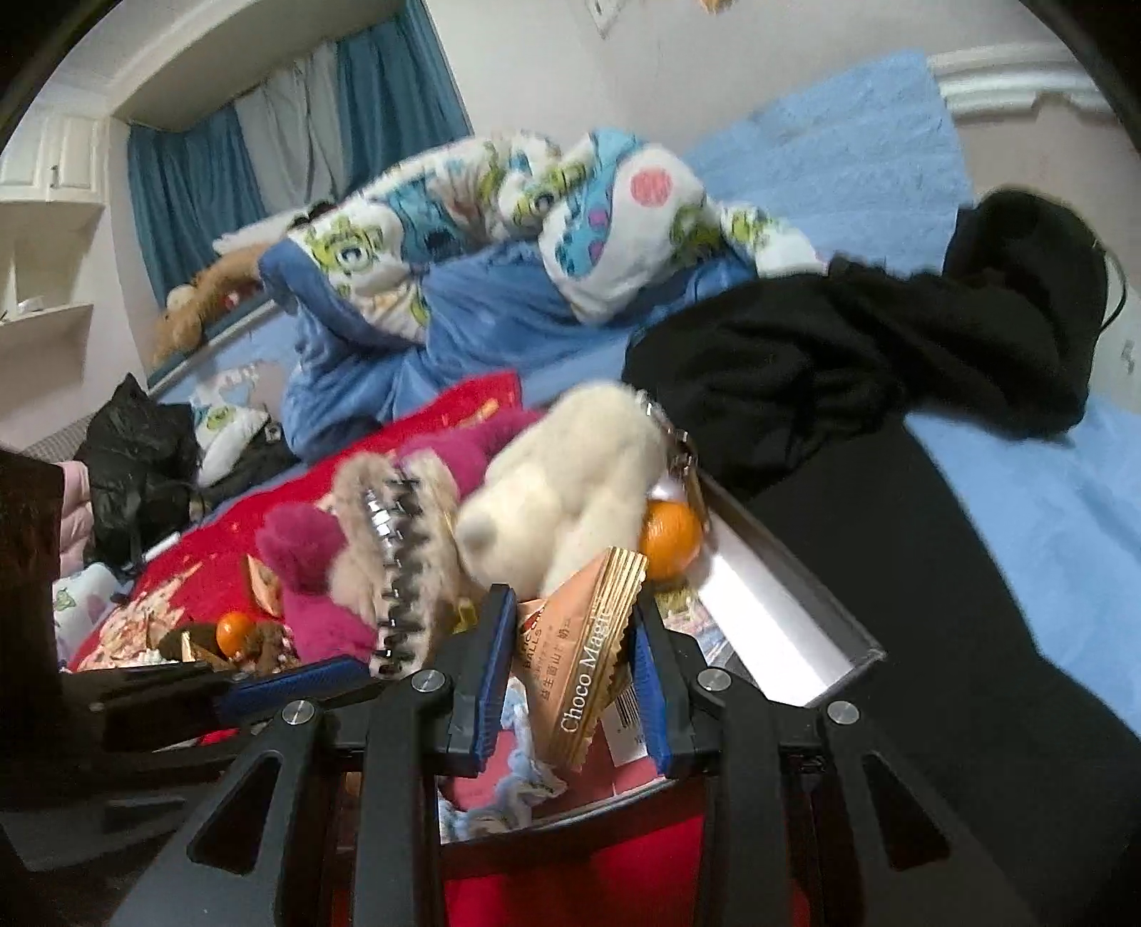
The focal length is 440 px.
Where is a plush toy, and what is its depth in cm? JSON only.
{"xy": [564, 490], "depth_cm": 15.8}
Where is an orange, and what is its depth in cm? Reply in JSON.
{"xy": [671, 529], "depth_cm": 15.9}
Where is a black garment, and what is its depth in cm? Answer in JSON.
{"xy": [790, 365], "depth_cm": 22.1}
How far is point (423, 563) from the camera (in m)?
0.156
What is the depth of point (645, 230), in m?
0.664
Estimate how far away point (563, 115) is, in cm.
101.5
